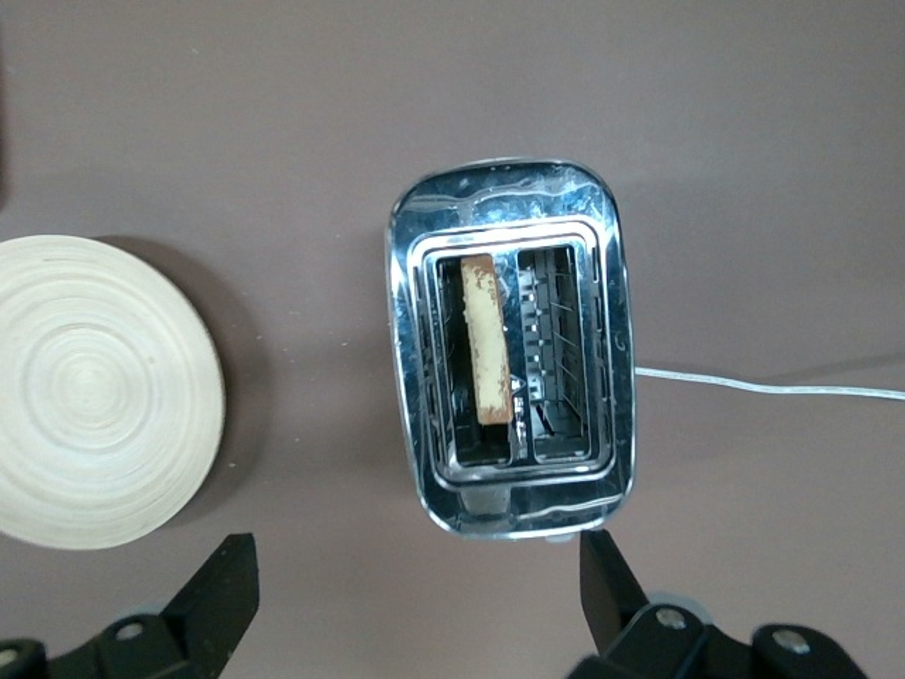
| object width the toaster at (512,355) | 15.4 centimeters. |
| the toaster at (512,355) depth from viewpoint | 35.7 centimeters. |
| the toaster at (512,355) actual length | 24.9 centimeters. |
